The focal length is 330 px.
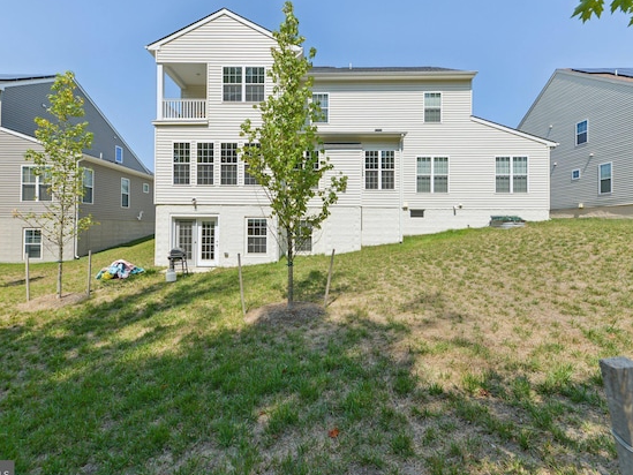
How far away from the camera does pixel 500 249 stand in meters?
11.7

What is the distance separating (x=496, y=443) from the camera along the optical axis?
2881mm

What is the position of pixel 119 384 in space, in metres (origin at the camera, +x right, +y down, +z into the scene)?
(-2.63, 1.96, 4.21)

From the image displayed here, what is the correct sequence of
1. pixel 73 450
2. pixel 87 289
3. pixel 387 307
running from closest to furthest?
pixel 73 450 → pixel 387 307 → pixel 87 289

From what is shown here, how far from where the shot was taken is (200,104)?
14.9 m

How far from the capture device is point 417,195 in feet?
58.8

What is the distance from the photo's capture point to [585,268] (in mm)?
8652

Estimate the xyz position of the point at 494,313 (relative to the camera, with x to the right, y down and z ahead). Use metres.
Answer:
(3.38, 1.44, 6.36)

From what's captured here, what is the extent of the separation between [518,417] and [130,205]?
23.9m

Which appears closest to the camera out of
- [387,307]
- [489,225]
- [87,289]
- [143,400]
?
[143,400]

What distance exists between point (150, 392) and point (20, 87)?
22.8 meters

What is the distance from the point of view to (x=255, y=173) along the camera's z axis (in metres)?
6.66

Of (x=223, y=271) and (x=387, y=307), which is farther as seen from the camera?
(x=223, y=271)

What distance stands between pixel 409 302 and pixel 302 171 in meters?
3.68

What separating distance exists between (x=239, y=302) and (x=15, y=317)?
5.24 meters

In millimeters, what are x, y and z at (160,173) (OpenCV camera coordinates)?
(-6757, -2775, 13837)

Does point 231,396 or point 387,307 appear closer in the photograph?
point 231,396

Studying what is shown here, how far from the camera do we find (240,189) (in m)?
14.1

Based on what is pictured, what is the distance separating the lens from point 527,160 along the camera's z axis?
17.7m

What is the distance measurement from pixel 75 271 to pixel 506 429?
52.5 feet

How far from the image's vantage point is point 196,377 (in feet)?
14.0

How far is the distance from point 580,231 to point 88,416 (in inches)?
631

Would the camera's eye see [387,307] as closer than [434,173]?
Yes
